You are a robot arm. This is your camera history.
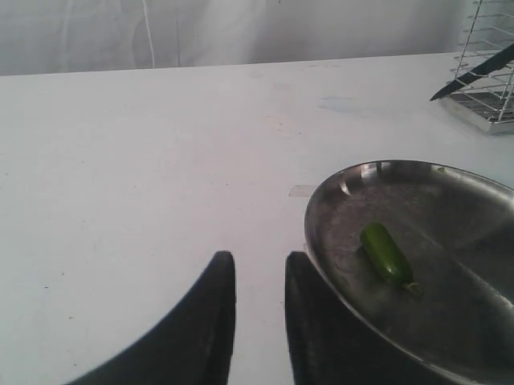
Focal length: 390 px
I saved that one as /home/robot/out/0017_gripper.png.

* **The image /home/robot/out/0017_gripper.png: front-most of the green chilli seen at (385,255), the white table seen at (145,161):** the green chilli
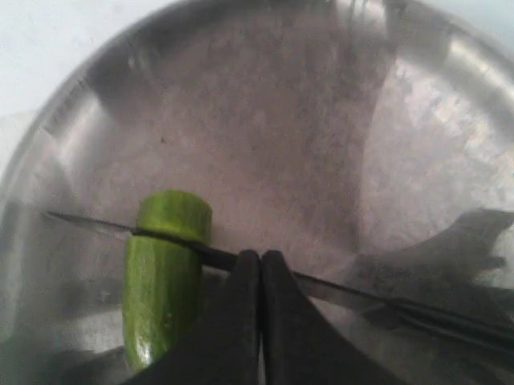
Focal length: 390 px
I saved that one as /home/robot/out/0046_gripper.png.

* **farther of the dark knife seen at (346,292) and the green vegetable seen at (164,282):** the dark knife
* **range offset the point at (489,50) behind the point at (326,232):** 3.6 cm
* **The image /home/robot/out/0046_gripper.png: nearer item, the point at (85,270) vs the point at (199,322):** the point at (199,322)
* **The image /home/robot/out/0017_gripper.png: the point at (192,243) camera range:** 34.0 cm
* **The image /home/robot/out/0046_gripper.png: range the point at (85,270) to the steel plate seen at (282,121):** 9.8 cm
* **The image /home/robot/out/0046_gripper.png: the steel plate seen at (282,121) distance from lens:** 17.4 cm
